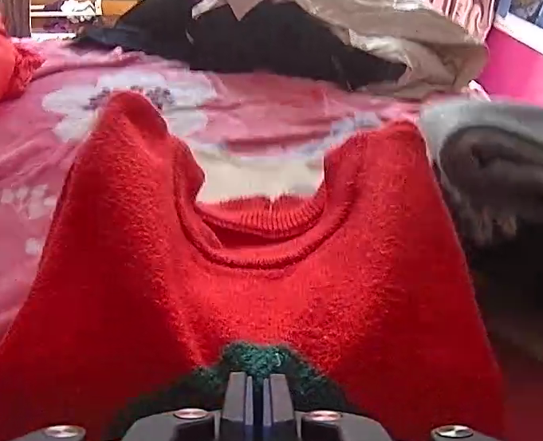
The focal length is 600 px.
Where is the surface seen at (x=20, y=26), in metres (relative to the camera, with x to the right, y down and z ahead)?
(-0.800, -0.631, 1.720)

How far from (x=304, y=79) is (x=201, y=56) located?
0.154 m

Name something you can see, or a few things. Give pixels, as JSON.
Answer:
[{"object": "red sweater", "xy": [245, 261]}]

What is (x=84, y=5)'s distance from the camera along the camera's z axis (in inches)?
112.62

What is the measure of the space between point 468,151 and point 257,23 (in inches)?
22.46

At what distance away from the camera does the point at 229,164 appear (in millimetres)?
568

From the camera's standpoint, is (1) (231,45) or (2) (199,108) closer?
(2) (199,108)

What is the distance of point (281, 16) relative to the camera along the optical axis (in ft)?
2.711

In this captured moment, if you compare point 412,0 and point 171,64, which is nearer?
point 171,64

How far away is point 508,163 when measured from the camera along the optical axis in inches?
12.22

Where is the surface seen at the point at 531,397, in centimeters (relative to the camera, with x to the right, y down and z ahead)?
(17.2, 11.4, 35.3)

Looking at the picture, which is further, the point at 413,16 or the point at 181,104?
the point at 413,16

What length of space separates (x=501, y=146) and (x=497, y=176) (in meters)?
0.018

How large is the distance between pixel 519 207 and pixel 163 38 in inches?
29.31

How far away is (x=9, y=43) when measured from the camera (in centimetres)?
71.7

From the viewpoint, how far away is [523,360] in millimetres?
385

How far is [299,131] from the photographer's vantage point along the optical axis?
66.6 cm

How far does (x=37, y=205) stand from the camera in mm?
469
